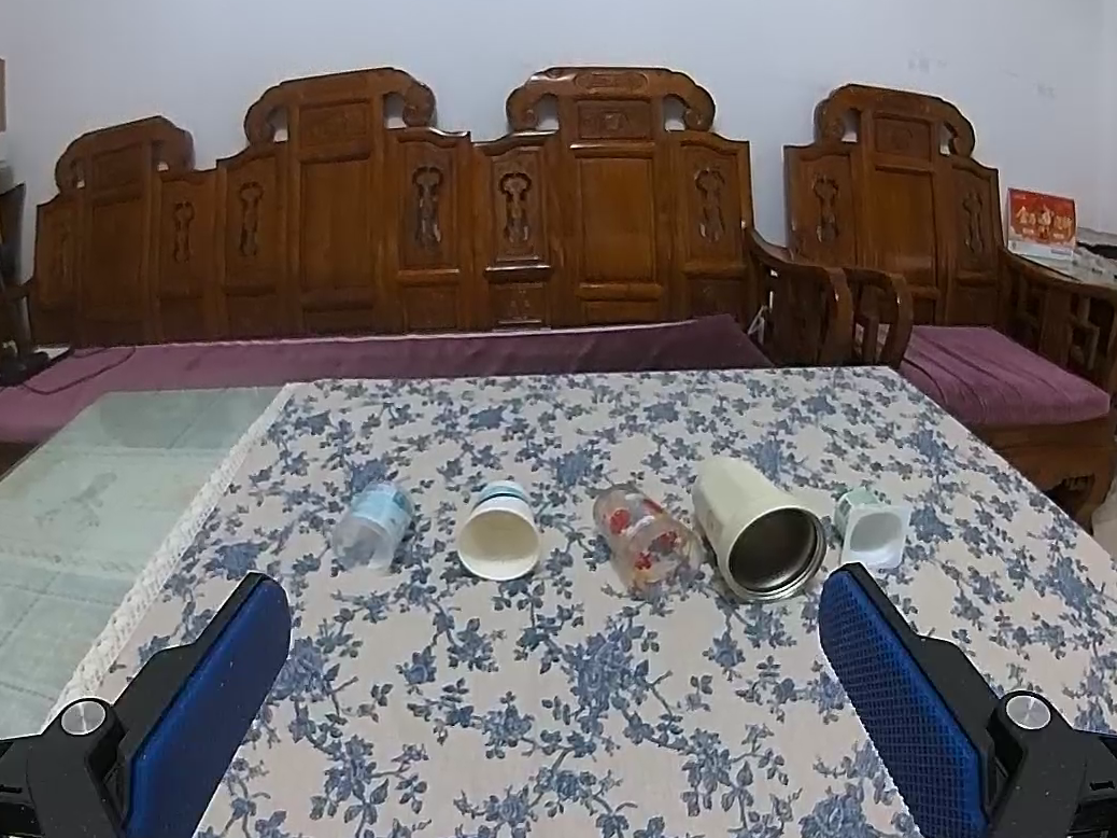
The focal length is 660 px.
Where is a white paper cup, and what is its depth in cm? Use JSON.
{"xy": [497, 530], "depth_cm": 55.6}
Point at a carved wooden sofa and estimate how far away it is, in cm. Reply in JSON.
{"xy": [394, 236], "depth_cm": 160.9}
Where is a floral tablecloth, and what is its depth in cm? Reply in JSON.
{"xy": [557, 732], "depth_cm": 40.0}
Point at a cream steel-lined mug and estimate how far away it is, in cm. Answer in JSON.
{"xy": [754, 530], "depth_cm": 52.1}
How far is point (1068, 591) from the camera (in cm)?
47.2
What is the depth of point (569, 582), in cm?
55.8
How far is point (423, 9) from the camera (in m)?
1.486
